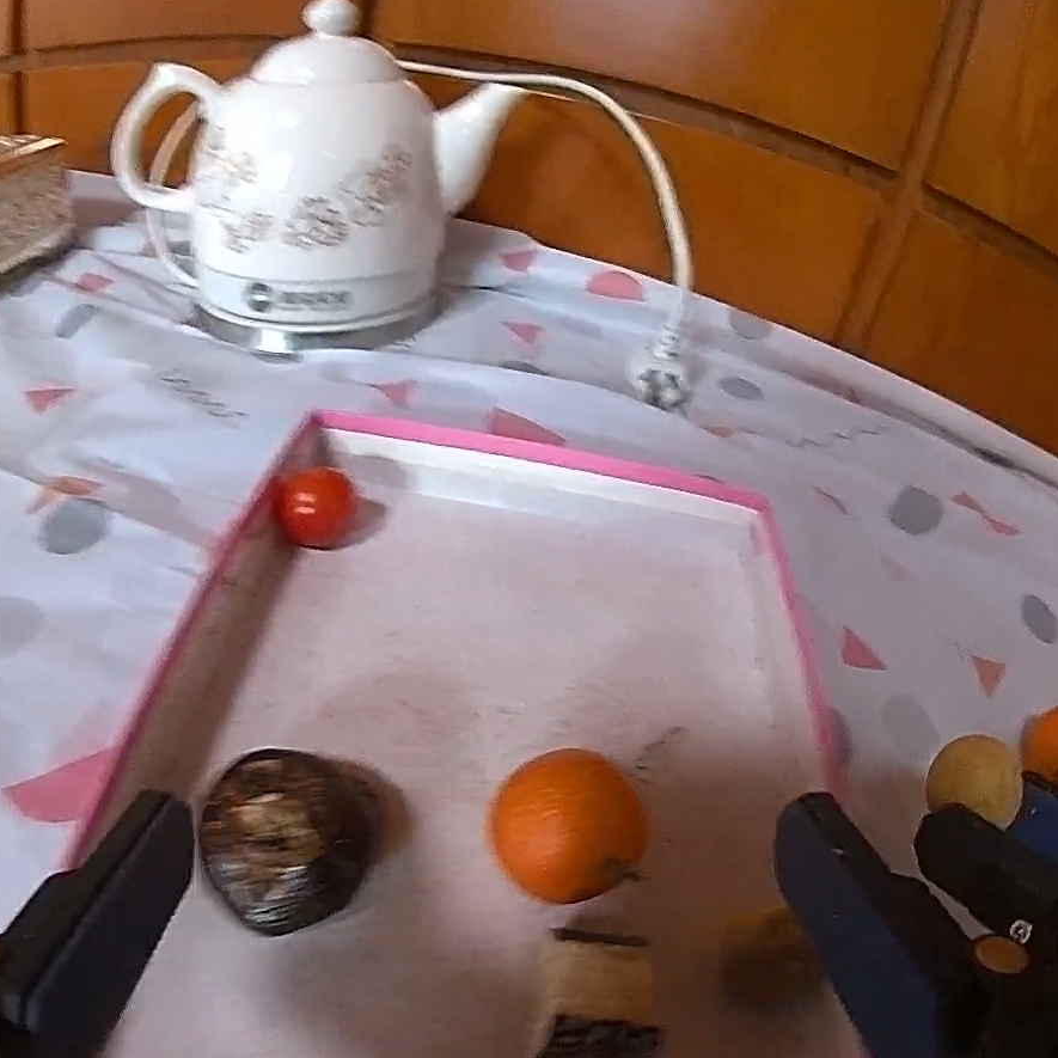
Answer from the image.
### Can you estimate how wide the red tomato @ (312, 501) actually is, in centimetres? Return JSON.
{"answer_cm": 2.7}

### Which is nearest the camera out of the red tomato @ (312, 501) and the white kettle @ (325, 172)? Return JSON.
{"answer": "red tomato"}

